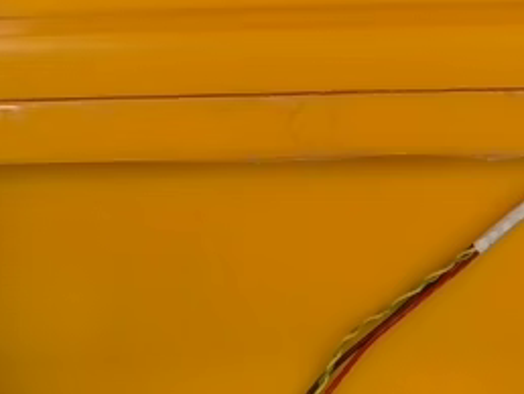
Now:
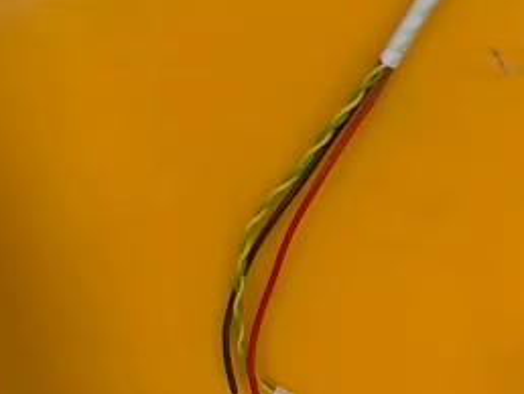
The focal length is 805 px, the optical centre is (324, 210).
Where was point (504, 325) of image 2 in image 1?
out of view
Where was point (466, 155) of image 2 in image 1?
out of view
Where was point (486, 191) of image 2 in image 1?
out of view
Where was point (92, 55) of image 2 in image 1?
out of view
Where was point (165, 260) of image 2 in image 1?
out of view
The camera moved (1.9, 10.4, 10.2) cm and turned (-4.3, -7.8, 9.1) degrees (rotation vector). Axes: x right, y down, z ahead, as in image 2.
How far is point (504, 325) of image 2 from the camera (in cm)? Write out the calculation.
In image 1: out of view, so can't triangulate
Estimated depth ≈ 20.9 cm
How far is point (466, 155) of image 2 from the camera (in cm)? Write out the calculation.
In image 1: out of view, so can't triangulate
Estimated depth ≈ 19.6 cm
